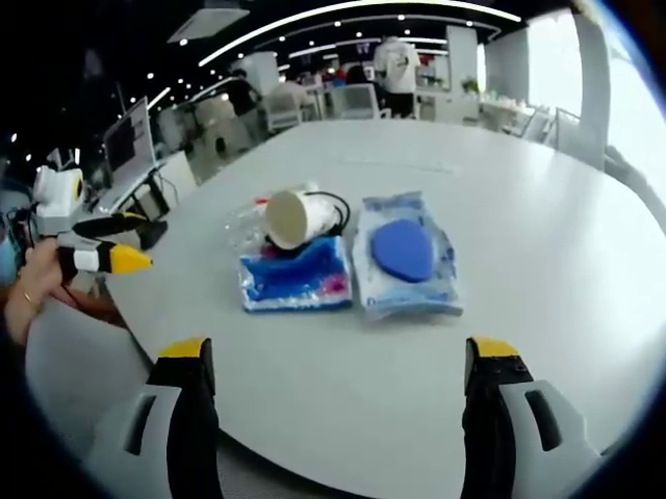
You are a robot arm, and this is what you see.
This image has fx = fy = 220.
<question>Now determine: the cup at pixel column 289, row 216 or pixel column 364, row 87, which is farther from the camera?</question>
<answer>pixel column 364, row 87</answer>
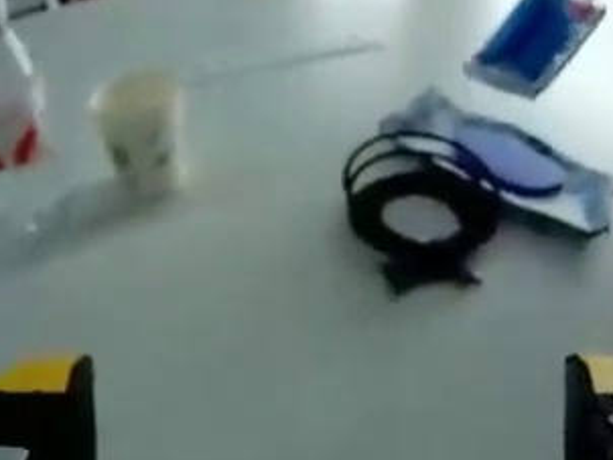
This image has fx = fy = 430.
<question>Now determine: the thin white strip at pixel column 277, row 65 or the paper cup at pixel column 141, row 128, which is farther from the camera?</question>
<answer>the thin white strip</answer>
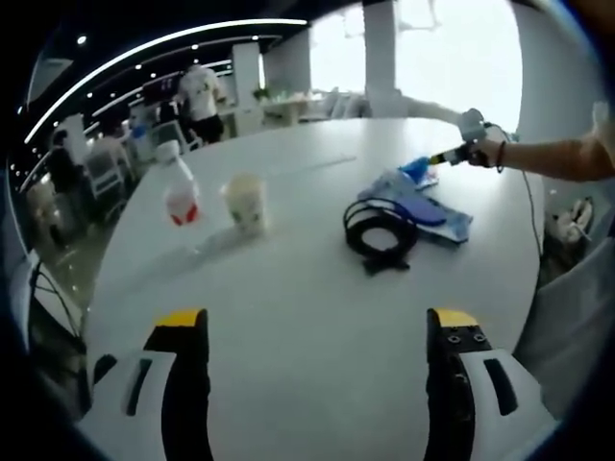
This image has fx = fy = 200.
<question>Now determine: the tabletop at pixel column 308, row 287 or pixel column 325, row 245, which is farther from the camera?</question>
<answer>pixel column 325, row 245</answer>
